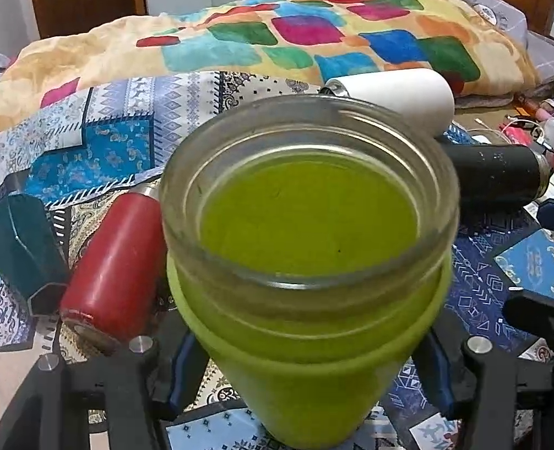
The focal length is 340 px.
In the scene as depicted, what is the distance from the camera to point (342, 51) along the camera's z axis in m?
0.658

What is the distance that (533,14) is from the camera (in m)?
0.865

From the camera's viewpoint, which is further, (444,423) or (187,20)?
(187,20)

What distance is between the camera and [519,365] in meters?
0.063

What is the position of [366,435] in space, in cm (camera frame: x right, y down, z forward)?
(4.9, 12.7, 16.8)

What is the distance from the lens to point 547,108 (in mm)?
734

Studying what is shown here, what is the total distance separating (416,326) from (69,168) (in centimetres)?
54.6

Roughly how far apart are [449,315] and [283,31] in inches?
29.91

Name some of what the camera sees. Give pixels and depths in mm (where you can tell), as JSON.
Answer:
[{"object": "red flask", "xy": [112, 266], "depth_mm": 200}, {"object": "lime green cup", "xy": [311, 310], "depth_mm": 54}, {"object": "dark teal cup", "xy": [21, 250]}]

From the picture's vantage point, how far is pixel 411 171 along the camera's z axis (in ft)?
0.226

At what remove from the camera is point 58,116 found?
46.4cm

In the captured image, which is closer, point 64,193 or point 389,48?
point 64,193

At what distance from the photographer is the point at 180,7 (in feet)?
5.537

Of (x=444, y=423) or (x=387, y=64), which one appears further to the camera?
(x=387, y=64)

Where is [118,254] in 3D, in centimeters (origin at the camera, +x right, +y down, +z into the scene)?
(-10.5, 2.1, 20.7)

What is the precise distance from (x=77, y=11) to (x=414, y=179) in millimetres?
2866

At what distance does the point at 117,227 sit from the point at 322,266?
17.4cm

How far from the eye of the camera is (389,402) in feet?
0.592
